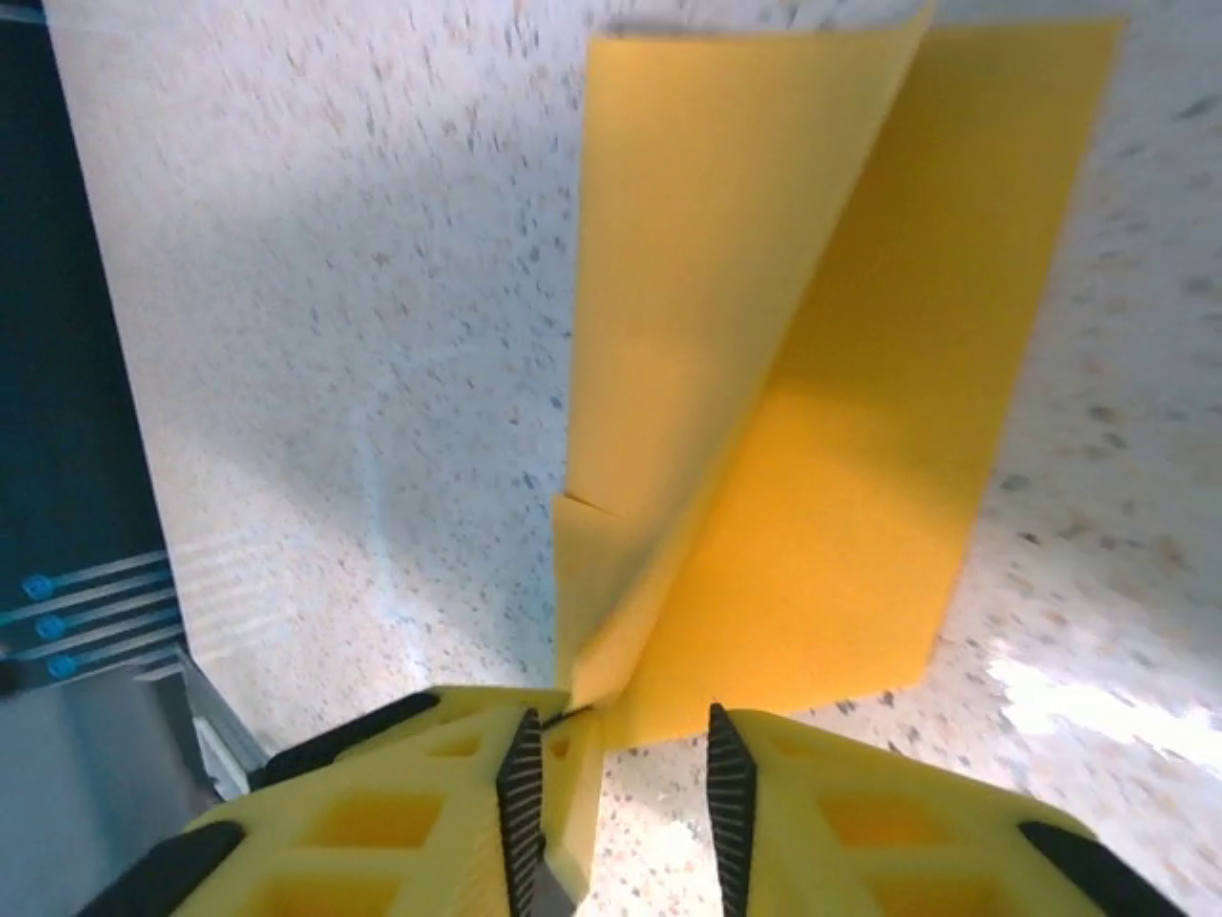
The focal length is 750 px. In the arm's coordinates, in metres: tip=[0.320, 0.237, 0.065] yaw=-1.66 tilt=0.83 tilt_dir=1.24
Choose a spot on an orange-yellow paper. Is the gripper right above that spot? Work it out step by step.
Orange-yellow paper: at (760, 545)
Spot straight below the gripper: (861, 600)
Gap right in the image ≈ -0.022 m
Gap up in the image ≈ 0.005 m
Image right, in the arm's axes = (cos(yaw), sin(yaw)) = (cos(-1.66), sin(-1.66)) = (-0.089, -0.996)
Image up, in the arm's axes = (-sin(yaw), cos(yaw)) = (0.996, -0.089)
Move = gap right · image right + gap up · image up = -0.022 · (-0.089, -0.996) + 0.005 · (0.996, -0.089) = (0.007, 0.021) m
Goal = tip + move = (0.320, 0.237) + (0.007, 0.021) = (0.327, 0.258) m
Distance to move = √(0.007² + 0.021²) = 0.022 m
Lined up (within 0.02 m)? 0.022 ≥ 0.02, so no
